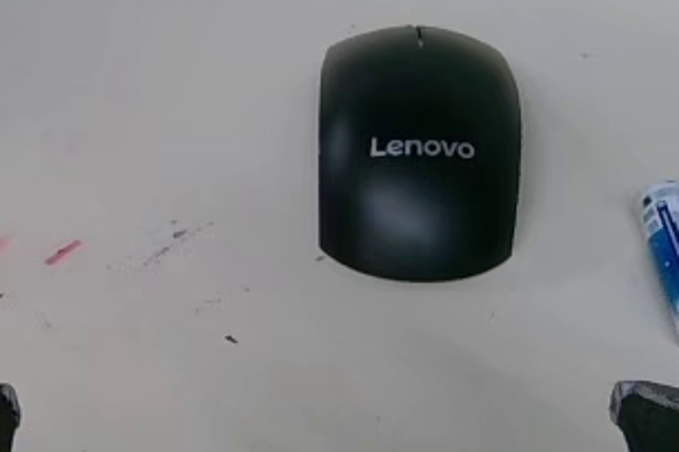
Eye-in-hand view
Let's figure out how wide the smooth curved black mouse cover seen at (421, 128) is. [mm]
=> 53 millimetres.
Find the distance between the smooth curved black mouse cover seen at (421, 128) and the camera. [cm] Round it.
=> 22 centimetres.
